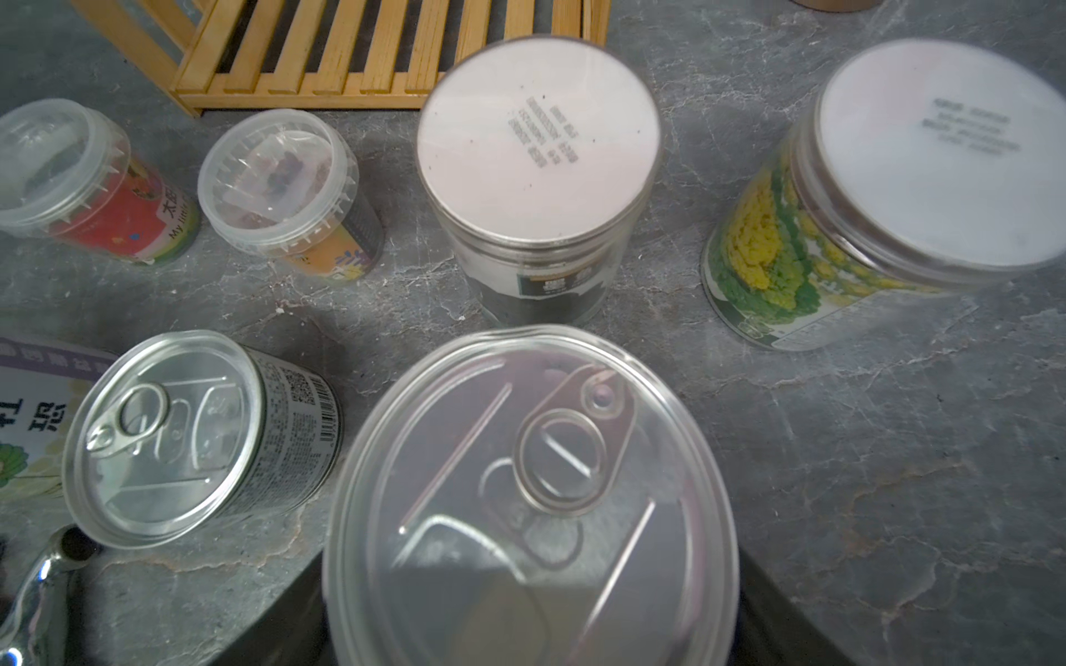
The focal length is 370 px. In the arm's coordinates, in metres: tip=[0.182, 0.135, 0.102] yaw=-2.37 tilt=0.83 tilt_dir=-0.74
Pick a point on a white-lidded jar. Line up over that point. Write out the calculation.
White-lidded jar: pixel (538, 126)
Going straight down, the gripper lands at: (538, 506)
Error right in the image: about 0.004 m
Error up in the image: about 0.120 m
Image right, in the arm's axes = (cos(yaw), sin(yaw)) = (cos(-2.37), sin(-2.37)) = (-0.717, -0.697)
Image up, in the arm's axes = (-sin(yaw), cos(yaw)) = (0.697, -0.717)
Move = error right * image right + error up * image up = 0.004 * (-0.717, -0.697) + 0.120 * (0.697, -0.717) = (0.081, -0.089) m
Target = tip + move = (0.182, 0.135) + (0.081, -0.089) = (0.263, 0.046) m
Length of the move = sqrt(0.081^2 + (-0.089)^2) = 0.120 m
Lined up already (within 0.02 m)? 0.120 >= 0.02, so no
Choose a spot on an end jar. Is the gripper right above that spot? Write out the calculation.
End jar: pixel (901, 204)
Going straight down, the gripper lands at: (538, 506)
Error right in the image: about 0.118 m
Error up in the image: about 0.088 m
Image right, in the arm's axes = (cos(yaw), sin(yaw)) = (cos(-2.37), sin(-2.37)) = (-0.717, -0.697)
Image up, in the arm's axes = (-sin(yaw), cos(yaw)) = (0.697, -0.717)
Move = error right * image right + error up * image up = 0.118 * (-0.717, -0.697) + 0.088 * (0.697, -0.717) = (-0.023, -0.145) m
Target = tip + move = (0.182, 0.135) + (-0.023, -0.145) = (0.159, -0.010) m
Length of the move = sqrt((-0.023)^2 + (-0.145)^2) = 0.147 m
Lined up (within 0.02 m)? 0.147 >= 0.02, so no
